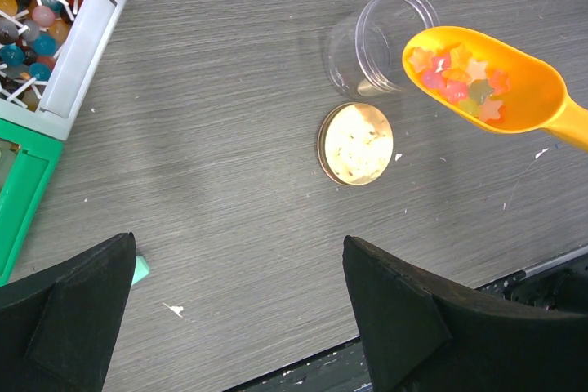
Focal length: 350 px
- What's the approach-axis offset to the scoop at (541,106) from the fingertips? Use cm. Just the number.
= 13.9
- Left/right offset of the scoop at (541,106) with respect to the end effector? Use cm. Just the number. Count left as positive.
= -22.5
